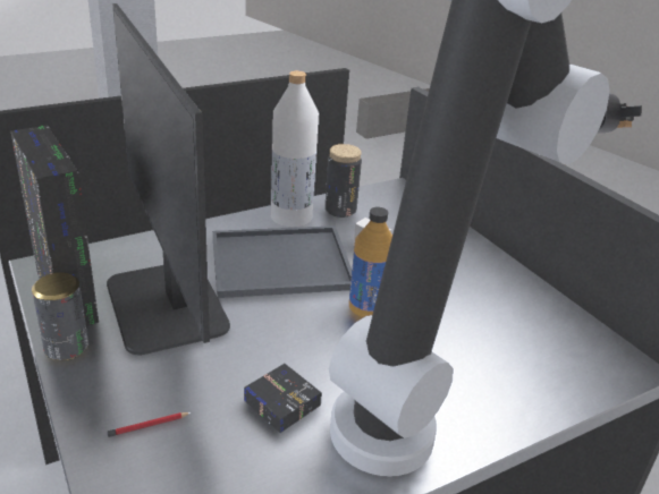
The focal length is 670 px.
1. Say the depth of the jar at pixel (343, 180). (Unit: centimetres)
137.5 centimeters
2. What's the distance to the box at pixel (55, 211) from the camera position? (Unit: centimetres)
95.0 centimeters
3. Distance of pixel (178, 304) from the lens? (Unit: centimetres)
111.2 centimeters
